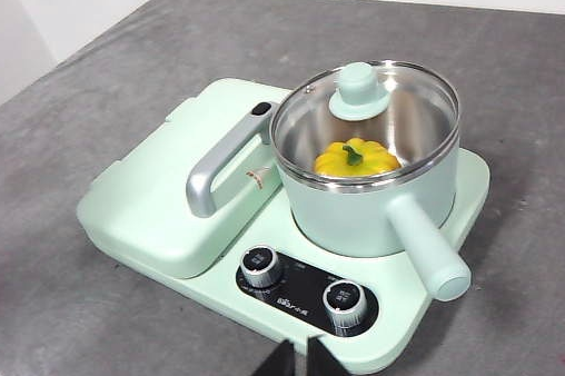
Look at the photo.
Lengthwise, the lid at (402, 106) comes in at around 150 mm.
